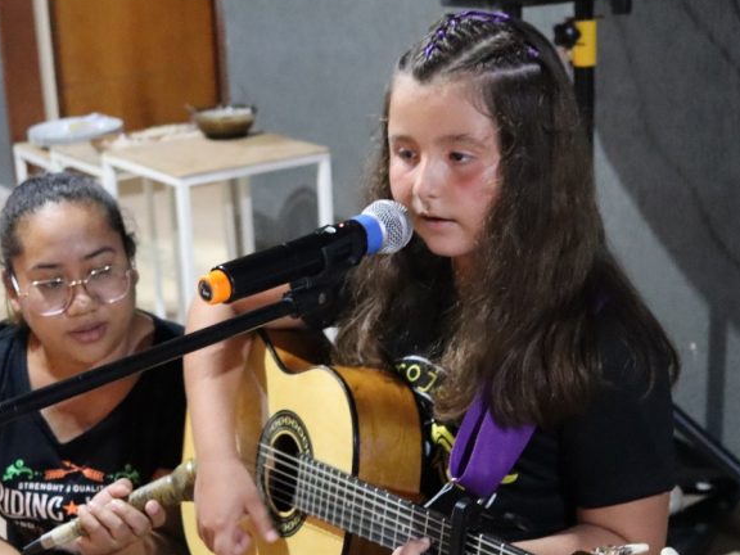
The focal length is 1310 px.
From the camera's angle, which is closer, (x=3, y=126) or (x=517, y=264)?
(x=517, y=264)

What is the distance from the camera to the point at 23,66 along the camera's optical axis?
528 cm

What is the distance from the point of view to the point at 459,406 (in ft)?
4.50

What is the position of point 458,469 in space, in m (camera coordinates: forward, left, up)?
(1.36, -0.09, -0.20)

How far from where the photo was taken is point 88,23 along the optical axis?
5503mm

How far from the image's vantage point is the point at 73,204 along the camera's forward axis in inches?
64.4

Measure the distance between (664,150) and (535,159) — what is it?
1372 mm

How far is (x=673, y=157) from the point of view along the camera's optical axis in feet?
8.59

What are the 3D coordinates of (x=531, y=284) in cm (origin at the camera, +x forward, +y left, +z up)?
(134, -16, -1)

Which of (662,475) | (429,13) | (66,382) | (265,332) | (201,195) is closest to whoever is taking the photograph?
(66,382)

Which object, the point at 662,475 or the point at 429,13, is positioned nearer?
the point at 662,475

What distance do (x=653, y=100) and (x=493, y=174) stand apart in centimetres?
139

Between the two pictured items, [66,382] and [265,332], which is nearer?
[66,382]

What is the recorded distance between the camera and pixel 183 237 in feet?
10.7

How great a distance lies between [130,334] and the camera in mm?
1690

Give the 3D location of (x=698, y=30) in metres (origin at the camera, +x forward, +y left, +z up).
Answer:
(2.52, -0.62, 0.47)

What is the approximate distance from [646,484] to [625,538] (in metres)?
0.06

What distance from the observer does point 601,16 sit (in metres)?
2.53

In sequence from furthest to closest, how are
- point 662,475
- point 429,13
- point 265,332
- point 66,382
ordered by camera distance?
point 429,13, point 265,332, point 662,475, point 66,382

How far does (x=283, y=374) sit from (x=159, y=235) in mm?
3231

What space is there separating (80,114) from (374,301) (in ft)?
14.0

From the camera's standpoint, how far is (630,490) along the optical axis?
51.4 inches

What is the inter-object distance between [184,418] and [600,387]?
638 millimetres
